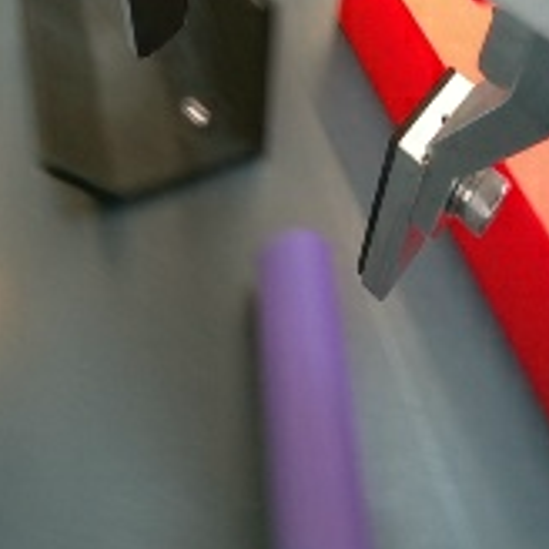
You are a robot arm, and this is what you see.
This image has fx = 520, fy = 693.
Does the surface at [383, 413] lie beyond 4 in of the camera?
Yes.
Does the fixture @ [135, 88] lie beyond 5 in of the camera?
Yes.
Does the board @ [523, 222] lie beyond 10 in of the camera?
No.
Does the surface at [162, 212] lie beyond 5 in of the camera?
Yes.
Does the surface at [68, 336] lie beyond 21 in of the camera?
No.
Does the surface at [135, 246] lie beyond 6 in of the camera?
Yes.
